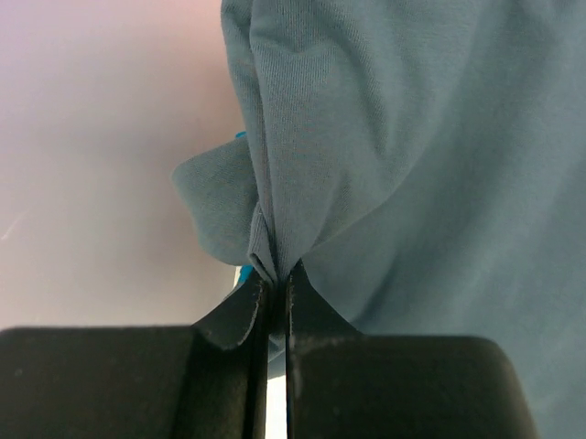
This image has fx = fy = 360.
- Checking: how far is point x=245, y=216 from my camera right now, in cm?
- It's roughly 12.9 centimetres from the lens.
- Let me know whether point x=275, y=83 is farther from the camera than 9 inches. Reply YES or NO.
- NO
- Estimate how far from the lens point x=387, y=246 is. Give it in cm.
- Its depth is about 18.9 centimetres.
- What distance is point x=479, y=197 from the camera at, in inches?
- Maybe 7.3 inches.
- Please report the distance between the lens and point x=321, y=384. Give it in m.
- The depth is 0.031 metres.
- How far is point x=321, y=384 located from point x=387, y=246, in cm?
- The distance is about 16.5 centimetres.
